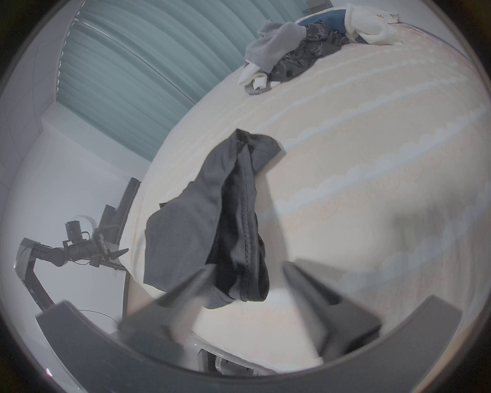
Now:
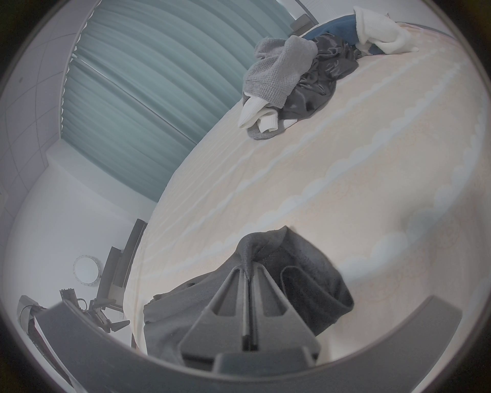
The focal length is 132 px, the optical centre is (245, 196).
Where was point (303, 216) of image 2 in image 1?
[268, 127]
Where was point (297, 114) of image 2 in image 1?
[280, 78]
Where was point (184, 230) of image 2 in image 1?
[187, 161]
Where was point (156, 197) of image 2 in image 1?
[152, 155]
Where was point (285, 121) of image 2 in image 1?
[271, 82]
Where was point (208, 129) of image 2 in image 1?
[210, 91]
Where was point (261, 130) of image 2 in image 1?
[255, 87]
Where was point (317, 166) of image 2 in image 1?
[281, 105]
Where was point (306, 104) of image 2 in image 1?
[287, 72]
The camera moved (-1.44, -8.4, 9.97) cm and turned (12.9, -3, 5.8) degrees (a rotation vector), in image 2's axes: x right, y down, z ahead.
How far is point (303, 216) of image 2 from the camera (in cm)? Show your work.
In image 1: (268, 127)
Lens distortion: too large to triangulate
Depth ≈ 11.2 cm
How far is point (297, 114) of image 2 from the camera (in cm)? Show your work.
In image 1: (280, 78)
Lens distortion: too large to triangulate
Depth ≈ 17.9 cm
